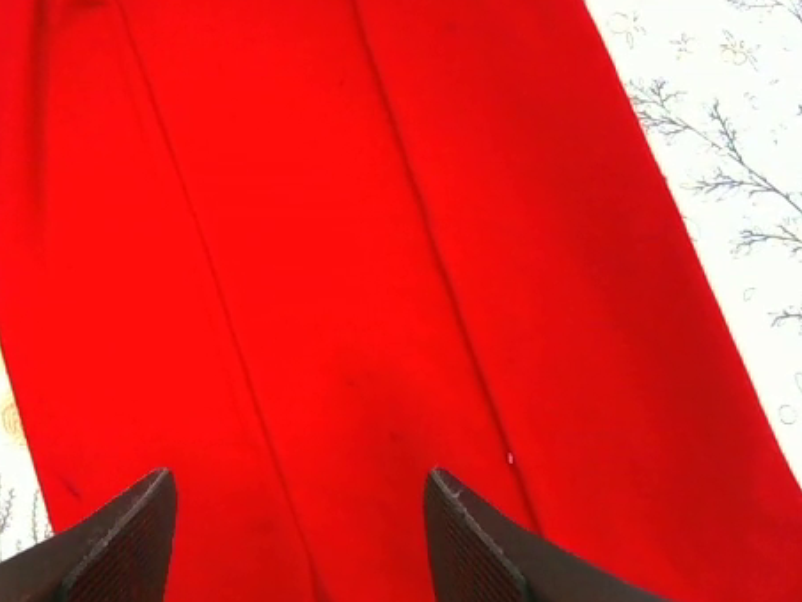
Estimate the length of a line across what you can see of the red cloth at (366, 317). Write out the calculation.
Physical size ~ 26.3 cm
Opposite edges: (23, 417), (681, 226)
Size in the image = sqrt((681 - 23)**2 + (417 - 226)**2) = 685 px
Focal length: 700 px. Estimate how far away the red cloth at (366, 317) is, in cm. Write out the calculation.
Distance from the camera = focal length * physical size / size in the image = 700 * 26.3 / 685 = 26.9 cm
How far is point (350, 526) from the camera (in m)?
0.260
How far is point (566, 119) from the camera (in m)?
0.255
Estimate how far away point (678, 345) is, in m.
0.240
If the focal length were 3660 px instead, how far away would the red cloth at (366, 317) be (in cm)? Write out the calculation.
Distance from the camera = focal length * physical size / size in the image = 3660 * 26.3 / 685 = 140.5 cm
